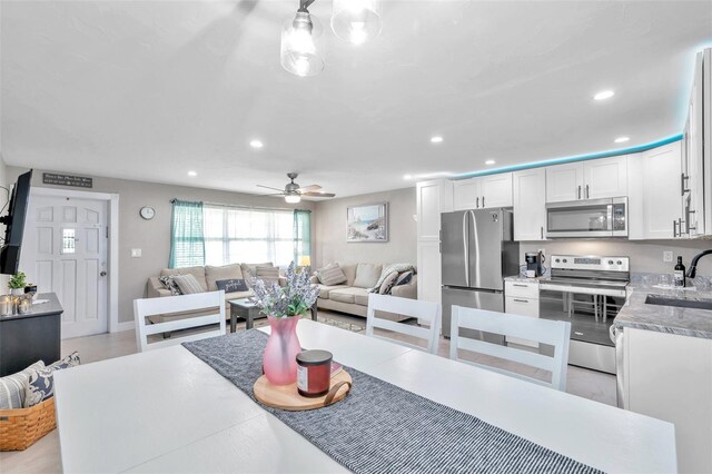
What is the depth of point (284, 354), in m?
1.207
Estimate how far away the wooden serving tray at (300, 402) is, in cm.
112.4
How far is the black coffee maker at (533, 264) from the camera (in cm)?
409.0
